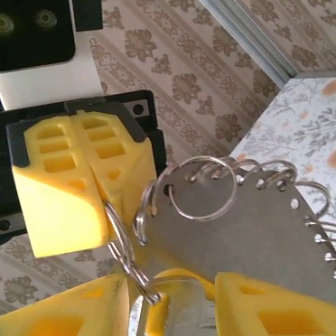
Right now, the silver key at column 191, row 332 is 1.4 inches from the gripper tips.
